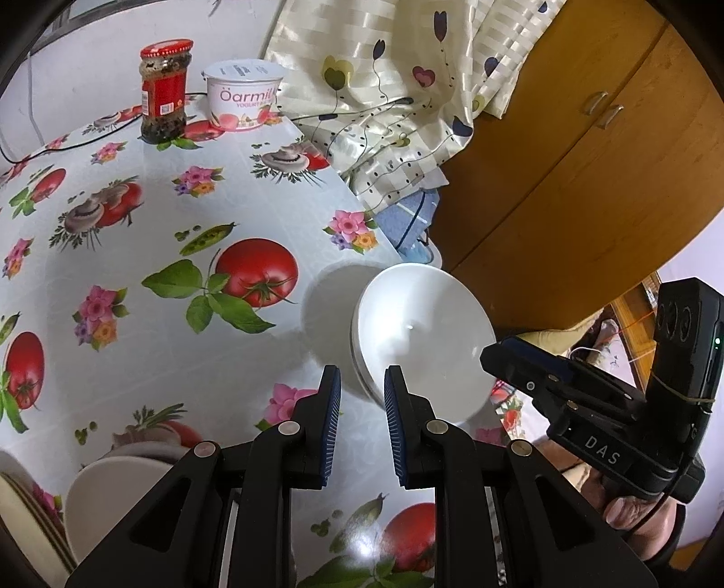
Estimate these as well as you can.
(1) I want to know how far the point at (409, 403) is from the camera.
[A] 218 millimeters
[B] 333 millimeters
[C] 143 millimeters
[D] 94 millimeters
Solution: [D]
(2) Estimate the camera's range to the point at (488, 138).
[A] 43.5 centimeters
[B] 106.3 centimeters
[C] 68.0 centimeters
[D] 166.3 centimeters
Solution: [C]
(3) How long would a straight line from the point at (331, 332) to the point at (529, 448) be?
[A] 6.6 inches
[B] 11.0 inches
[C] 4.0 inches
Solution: [A]
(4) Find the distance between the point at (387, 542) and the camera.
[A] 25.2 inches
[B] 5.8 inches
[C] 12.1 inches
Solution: [B]
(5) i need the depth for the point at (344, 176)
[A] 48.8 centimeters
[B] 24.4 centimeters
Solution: [A]
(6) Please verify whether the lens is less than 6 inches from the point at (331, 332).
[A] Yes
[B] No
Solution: [B]
